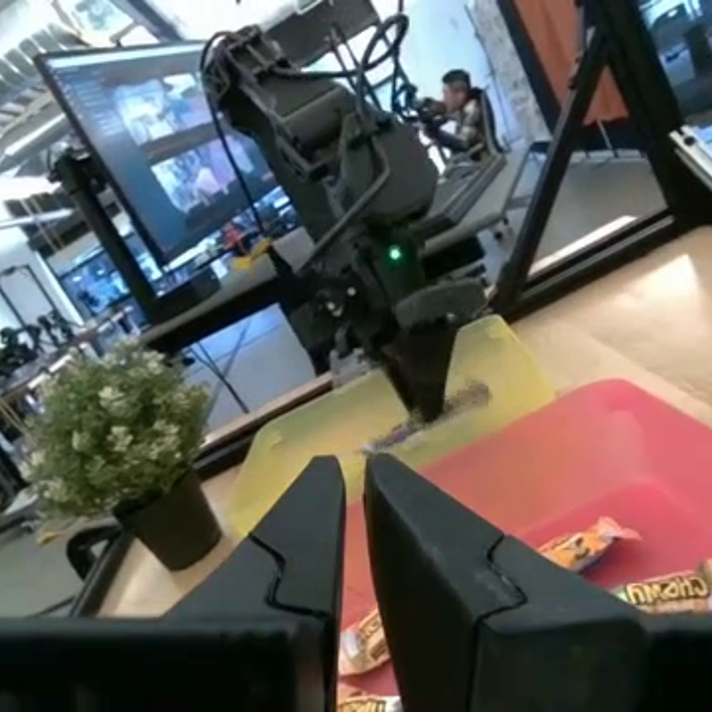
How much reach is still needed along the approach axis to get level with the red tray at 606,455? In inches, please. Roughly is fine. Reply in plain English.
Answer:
About 10in.
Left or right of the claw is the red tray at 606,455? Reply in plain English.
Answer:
Right.
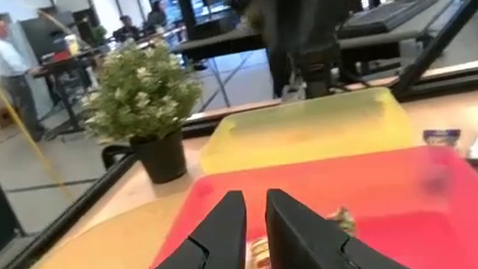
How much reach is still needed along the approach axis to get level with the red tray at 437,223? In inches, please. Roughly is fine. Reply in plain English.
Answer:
About 8in.
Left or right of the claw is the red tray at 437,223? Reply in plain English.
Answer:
Right.
